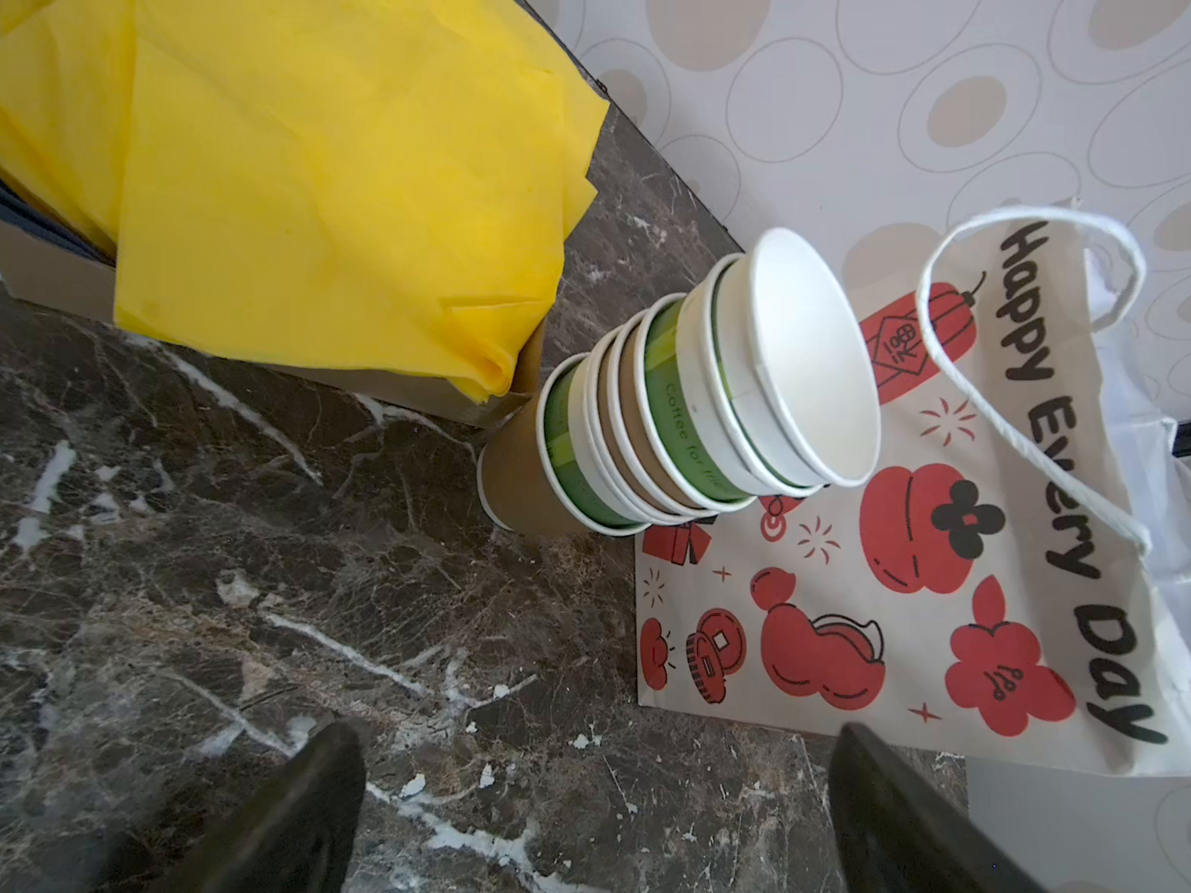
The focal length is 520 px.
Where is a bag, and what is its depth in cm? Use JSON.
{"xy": [962, 605], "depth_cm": 21.8}
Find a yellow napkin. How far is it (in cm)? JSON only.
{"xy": [325, 162], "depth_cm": 23.7}
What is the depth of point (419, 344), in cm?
23.8
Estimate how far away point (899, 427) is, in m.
0.25
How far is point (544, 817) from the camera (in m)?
0.29
